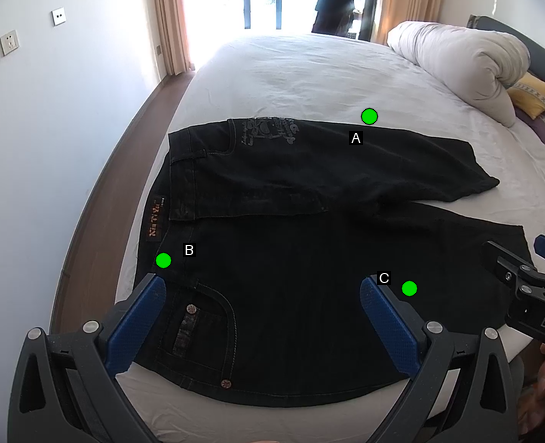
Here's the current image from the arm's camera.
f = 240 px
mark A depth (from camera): 20 inches
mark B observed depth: 10 inches
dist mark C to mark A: 17 inches
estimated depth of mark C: 11 inches
